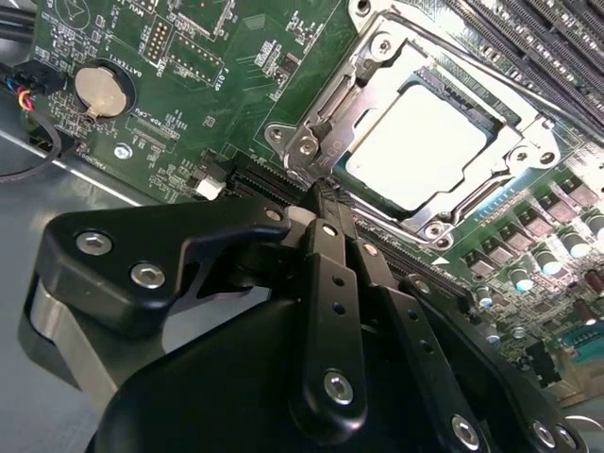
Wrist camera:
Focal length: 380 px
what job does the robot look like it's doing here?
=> It seems to be working on a computer motherboard, with its black hand reaching in near the CPU socket.
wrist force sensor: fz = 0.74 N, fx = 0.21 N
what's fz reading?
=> 0.74 N
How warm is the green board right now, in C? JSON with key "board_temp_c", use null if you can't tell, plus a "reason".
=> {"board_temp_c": null, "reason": "can't tell temperature from a photo"}
Could you tell me how far apart the spot at x=511, y=438 and the locking lever located at x=479, y=67 really are?
=> 114 millimetres
The green motherboard located at x=237, y=85 from the spot at x=94, y=75, distance?
=> 53 millimetres
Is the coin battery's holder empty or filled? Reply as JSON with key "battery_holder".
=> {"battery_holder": "filled"}
